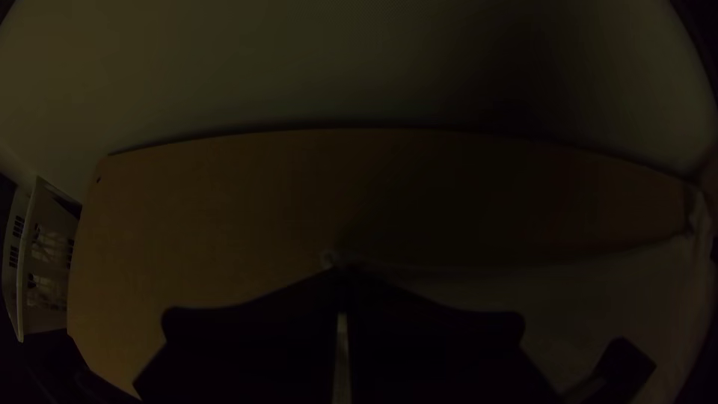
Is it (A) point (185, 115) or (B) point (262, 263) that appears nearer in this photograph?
(B) point (262, 263)

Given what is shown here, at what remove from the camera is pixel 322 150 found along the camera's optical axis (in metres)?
0.15

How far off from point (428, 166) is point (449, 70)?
0.06 meters

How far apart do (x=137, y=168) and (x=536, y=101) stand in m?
0.32

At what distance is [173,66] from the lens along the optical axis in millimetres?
117

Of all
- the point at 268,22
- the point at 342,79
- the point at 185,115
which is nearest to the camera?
the point at 268,22

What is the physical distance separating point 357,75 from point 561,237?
147 mm

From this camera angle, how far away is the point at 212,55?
11.7cm

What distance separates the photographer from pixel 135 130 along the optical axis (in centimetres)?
16.9

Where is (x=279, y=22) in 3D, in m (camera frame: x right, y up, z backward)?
(-0.031, 0.090, -0.101)

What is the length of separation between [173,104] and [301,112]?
0.318 ft

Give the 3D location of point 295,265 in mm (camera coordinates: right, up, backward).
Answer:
(-24, -30, -125)

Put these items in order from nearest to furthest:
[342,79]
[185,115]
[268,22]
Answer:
[268,22], [342,79], [185,115]

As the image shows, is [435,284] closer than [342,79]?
Yes

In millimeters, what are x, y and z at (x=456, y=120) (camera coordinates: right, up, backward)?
(78, 58, -160)

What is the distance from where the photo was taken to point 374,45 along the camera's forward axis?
115 millimetres

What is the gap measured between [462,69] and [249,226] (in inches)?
5.89

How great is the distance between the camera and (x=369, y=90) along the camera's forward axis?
145 millimetres

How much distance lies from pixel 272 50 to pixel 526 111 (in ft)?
0.56

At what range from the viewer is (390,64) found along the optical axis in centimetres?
12.6

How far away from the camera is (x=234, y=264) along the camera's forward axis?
5.07 inches

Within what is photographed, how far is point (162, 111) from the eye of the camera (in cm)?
15.3

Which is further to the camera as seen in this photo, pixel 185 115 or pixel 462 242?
pixel 185 115
